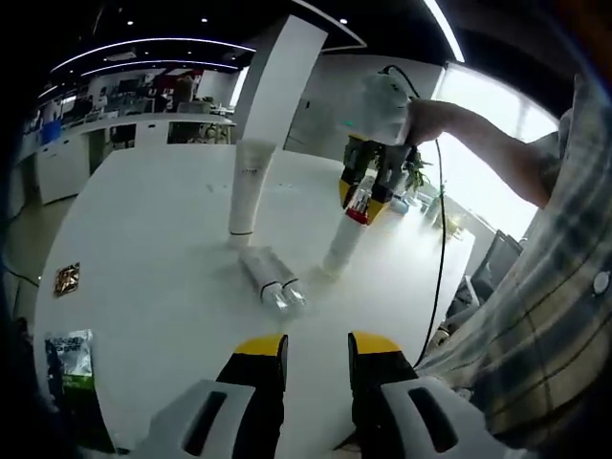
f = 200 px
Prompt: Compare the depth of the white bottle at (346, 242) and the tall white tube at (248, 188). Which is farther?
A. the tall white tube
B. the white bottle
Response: B.

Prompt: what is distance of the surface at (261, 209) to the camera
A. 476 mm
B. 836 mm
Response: A.

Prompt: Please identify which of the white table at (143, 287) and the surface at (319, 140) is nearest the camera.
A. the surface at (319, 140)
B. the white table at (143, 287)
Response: B.

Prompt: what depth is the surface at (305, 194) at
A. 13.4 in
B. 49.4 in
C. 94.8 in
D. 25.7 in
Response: D.

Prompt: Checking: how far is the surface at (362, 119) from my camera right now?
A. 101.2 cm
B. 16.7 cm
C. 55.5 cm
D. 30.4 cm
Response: B.

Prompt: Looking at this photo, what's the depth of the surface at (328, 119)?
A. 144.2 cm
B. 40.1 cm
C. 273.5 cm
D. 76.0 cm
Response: C.

